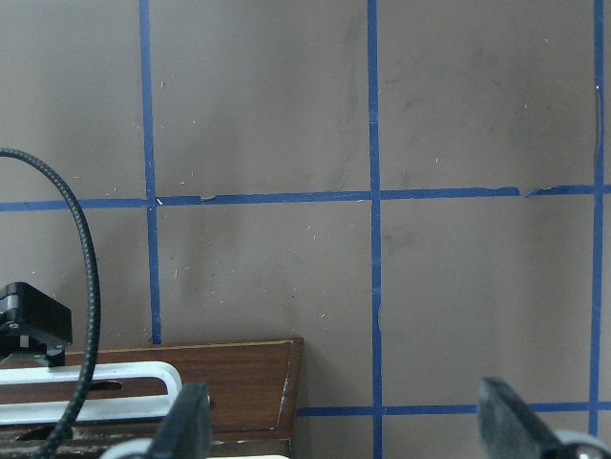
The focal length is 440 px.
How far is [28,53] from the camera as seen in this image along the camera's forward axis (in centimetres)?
47.6

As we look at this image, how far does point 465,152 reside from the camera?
1.554 ft

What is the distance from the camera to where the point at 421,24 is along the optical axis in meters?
0.465

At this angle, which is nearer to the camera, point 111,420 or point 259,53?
point 111,420

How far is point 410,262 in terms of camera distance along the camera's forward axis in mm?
483

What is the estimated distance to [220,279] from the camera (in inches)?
19.25

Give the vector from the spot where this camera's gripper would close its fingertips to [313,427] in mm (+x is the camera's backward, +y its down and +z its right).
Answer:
(-337, 163, -4)

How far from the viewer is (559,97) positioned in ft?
1.534

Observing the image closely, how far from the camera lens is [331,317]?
489 mm

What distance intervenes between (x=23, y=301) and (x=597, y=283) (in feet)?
1.765

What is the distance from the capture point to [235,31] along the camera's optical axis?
47.0cm

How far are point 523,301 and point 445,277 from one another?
9.0 cm

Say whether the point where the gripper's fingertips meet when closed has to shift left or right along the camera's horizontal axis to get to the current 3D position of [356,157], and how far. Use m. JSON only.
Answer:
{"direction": "right", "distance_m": 0.041}

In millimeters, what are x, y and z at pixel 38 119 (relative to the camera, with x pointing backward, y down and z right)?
(-481, -122, -292)

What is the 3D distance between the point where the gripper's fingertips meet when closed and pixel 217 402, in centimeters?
25.0

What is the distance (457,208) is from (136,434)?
1.226ft

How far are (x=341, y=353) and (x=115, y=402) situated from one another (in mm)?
233

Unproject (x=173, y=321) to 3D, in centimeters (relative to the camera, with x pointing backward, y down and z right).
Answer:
(-49.3, 10.1, -14.8)

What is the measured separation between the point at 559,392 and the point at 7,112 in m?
0.681

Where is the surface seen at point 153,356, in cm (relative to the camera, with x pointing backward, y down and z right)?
(-47.2, 13.3, -16.4)

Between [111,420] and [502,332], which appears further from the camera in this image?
[502,332]

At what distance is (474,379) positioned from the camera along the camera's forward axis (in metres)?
0.490

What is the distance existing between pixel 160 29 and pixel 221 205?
197 mm

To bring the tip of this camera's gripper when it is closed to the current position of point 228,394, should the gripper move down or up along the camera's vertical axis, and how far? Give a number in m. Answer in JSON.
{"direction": "down", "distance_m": 0.085}

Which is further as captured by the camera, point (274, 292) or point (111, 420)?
point (274, 292)
